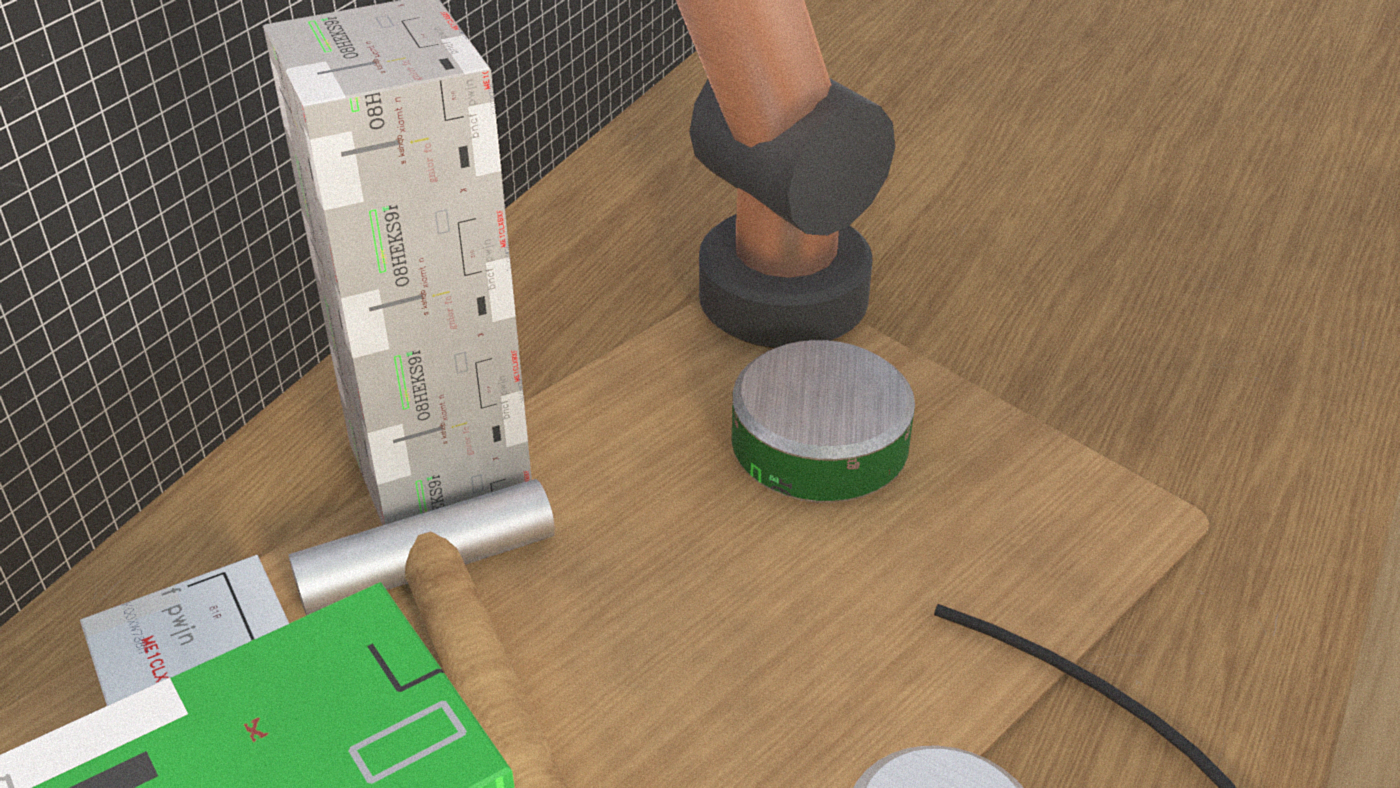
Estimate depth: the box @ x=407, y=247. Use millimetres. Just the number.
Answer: 549
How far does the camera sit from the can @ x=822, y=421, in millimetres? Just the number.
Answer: 646
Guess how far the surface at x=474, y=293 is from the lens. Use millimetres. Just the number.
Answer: 575
